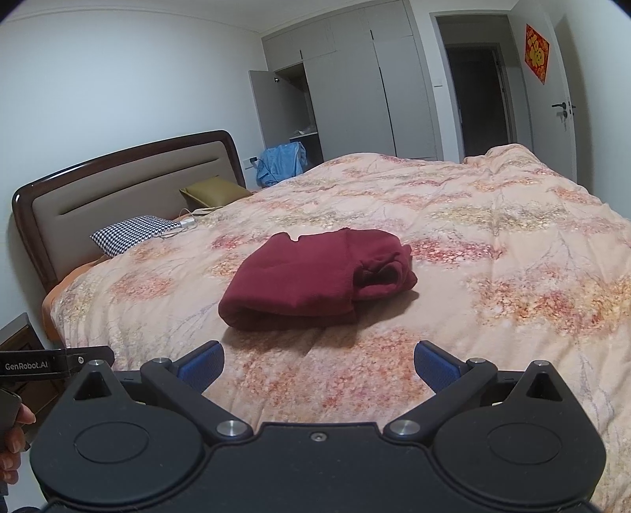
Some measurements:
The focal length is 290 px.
1. In this picture, how far from the camera is point x=263, y=192?
Options: 1.55 meters | 0.78 meters | 3.09 meters | 0.39 meters
1.55 meters
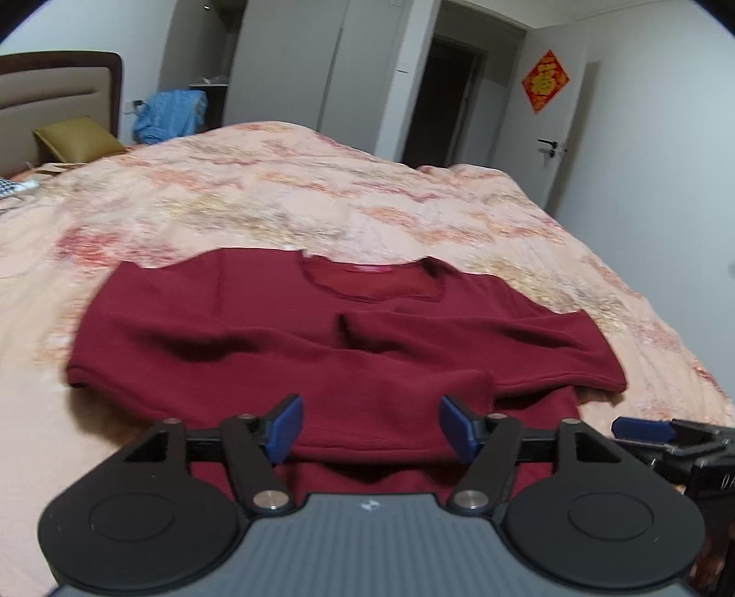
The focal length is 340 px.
2. In this picture, how far from the camera is point x=516, y=120?
Options: 2.19 meters | 3.78 meters
2.19 meters
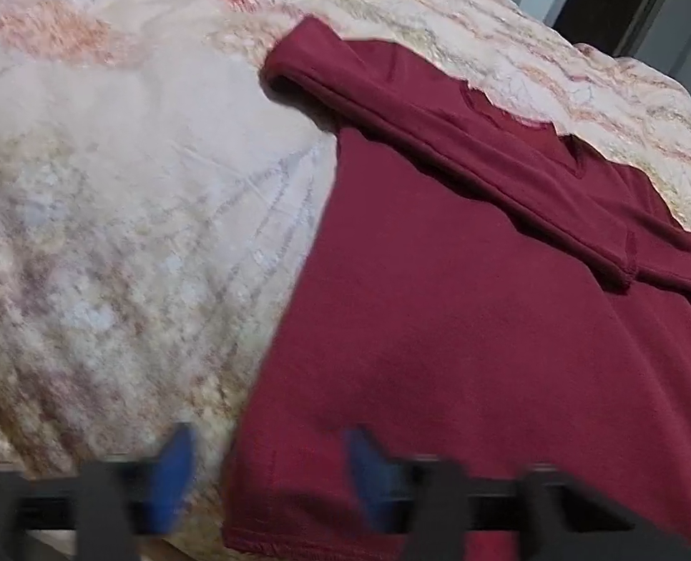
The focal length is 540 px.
3. In this picture, how far from the camera is point x=395, y=515?
Options: 0.09 meters | 0.05 meters | 0.39 meters | 0.19 meters
0.09 meters
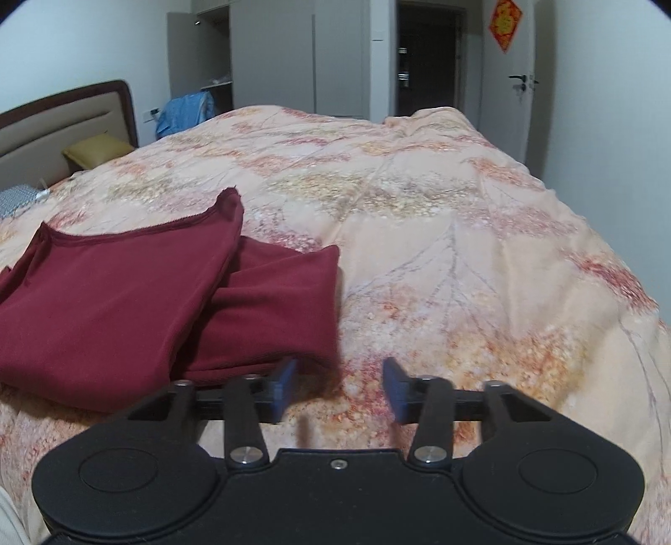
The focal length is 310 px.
4. In this picture, how far from the camera is point x=231, y=93?
Options: 2.57 meters | 1.83 meters
2.57 meters
